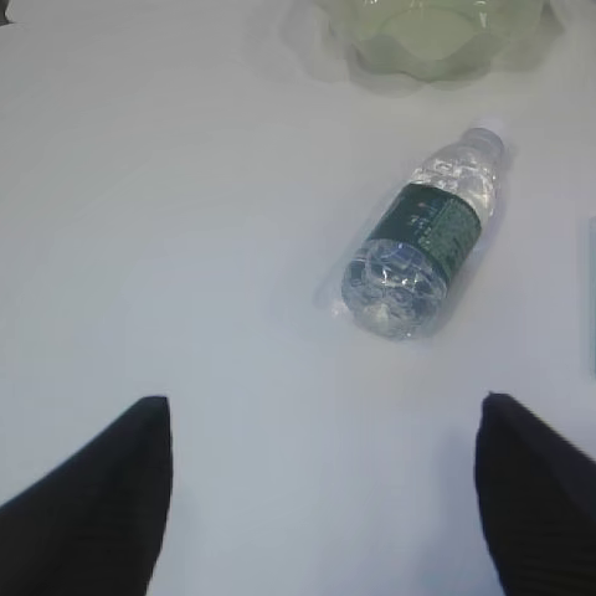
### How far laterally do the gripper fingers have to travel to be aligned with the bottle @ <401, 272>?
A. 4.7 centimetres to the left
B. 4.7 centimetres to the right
B

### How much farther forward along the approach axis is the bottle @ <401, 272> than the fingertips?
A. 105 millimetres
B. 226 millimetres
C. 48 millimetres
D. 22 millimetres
B

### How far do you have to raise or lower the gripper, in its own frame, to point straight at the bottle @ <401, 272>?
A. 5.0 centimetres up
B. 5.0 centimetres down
B

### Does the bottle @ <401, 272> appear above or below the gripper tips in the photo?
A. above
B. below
A

